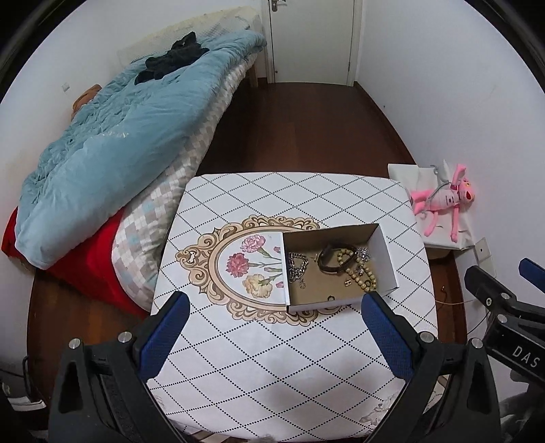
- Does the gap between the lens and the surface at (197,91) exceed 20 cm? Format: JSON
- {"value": true}
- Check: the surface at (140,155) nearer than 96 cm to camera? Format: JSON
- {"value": true}
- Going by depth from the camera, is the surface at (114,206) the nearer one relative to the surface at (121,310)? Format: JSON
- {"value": true}
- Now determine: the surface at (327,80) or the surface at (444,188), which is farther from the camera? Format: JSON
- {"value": "surface at (327,80)"}
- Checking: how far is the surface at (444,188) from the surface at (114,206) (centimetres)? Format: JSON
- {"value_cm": 111.0}
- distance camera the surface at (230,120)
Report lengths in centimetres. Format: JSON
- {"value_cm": 140.7}
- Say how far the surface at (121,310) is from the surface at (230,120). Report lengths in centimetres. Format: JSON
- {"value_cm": 144.0}
